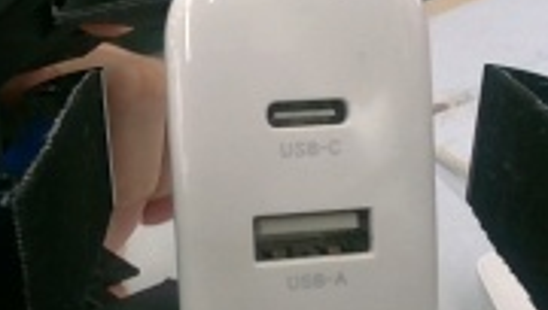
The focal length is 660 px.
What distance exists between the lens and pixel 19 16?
4.56 inches

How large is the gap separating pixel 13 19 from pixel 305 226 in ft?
0.244

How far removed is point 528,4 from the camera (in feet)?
1.748

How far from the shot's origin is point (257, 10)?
6.8 cm

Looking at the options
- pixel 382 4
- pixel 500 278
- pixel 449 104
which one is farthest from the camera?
pixel 449 104

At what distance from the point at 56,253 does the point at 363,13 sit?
0.045 metres

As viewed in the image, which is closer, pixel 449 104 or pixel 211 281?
pixel 211 281

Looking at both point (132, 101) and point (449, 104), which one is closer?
point (132, 101)

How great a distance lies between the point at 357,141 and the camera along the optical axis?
7.1cm

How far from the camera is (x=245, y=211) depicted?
0.070 m

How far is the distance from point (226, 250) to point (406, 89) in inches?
1.02

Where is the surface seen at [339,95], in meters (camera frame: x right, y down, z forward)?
(0.007, -0.006, 0.070)

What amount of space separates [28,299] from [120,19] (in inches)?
1.97

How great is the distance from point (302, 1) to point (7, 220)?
0.038 meters

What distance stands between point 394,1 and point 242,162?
2.4 centimetres

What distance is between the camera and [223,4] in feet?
0.222

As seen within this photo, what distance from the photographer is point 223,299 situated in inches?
2.79

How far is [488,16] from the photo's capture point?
1.750 feet

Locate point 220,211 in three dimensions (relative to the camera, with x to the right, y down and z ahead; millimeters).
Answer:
(-6, 6, 69)

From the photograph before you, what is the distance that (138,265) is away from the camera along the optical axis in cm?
39.6

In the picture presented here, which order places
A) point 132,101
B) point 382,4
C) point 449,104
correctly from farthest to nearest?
point 449,104
point 132,101
point 382,4

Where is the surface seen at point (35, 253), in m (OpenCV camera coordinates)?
(-0.027, 0.011, 0.072)
